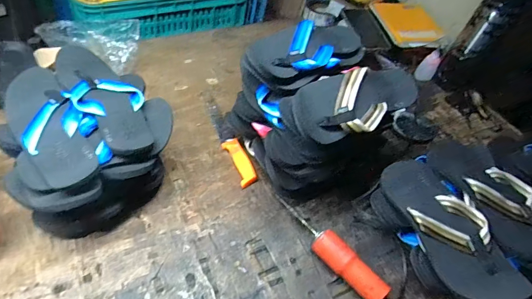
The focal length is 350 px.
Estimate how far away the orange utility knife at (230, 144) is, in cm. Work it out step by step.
Edge pixels: (204, 93), (252, 184)
Physical span across the line of sight ≈ 21.9 cm
Span in pixels = √((252 − 204)² + (184 − 93)²) = 103 px
Depth = focal length × physical span ÷ span in pixels = 350 × 21.9 ÷ 103 = 74.4 cm
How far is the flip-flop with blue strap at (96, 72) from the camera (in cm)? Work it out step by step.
Edge pixels: (67, 46), (152, 145)
Physical span across the line of sight ≈ 21.8 cm
Span in pixels = √((152 − 67)² + (145 − 46)²) = 130 px
Depth = focal length × physical span ÷ span in pixels = 350 × 21.8 ÷ 130 = 58.7 cm
